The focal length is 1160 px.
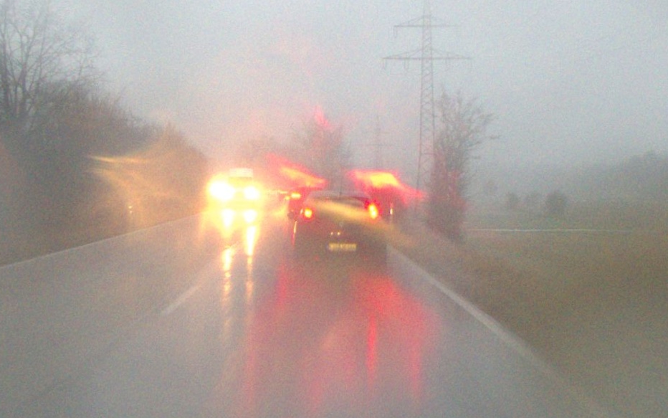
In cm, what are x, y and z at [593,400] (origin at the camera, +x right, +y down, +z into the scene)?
(192, 135, 856)

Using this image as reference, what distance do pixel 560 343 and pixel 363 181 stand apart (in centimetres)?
850

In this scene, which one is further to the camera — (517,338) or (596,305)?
(596,305)

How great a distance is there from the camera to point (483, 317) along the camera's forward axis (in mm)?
14123

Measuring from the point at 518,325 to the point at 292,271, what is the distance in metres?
6.61

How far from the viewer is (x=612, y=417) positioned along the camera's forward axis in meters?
7.91

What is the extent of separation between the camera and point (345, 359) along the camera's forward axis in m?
19.4

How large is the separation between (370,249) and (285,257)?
1455 mm

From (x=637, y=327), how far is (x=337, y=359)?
7556mm

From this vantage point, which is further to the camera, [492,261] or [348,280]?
[492,261]

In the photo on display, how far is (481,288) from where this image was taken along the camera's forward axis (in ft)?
57.7

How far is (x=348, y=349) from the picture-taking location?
770 inches

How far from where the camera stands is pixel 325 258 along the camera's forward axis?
19571mm

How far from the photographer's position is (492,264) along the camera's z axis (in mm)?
21440

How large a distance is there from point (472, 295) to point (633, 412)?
883 cm

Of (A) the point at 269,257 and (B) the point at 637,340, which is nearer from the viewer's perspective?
(B) the point at 637,340

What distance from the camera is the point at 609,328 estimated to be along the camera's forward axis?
1217 centimetres

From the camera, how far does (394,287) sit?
19576 millimetres

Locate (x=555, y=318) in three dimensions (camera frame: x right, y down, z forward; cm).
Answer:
(260, 122, 1354)

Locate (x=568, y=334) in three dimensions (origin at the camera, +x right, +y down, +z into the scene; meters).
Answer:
(2.43, 1.24, 11.99)

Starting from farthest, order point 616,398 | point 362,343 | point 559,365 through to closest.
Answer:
1. point 362,343
2. point 559,365
3. point 616,398

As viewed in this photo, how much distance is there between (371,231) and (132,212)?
2360 cm

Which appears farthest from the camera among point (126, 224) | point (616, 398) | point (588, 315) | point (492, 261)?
point (126, 224)
